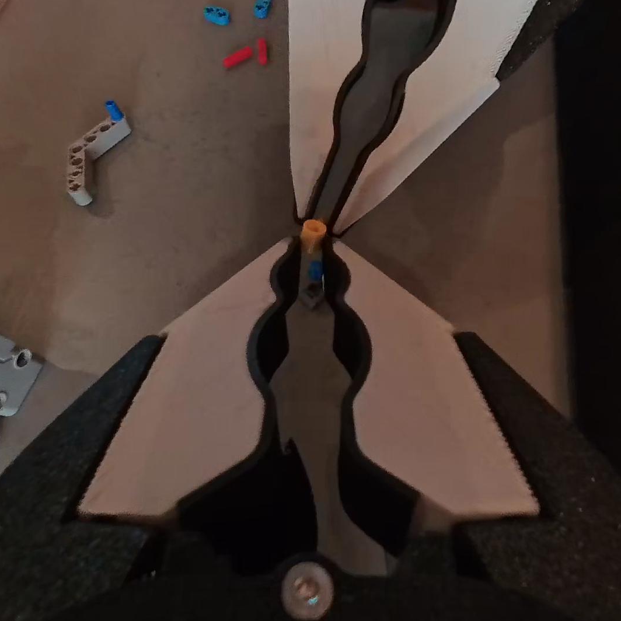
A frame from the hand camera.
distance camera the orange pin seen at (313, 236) 14.6 centimetres
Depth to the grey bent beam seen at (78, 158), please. 20.4 centimetres
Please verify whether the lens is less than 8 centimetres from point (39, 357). no
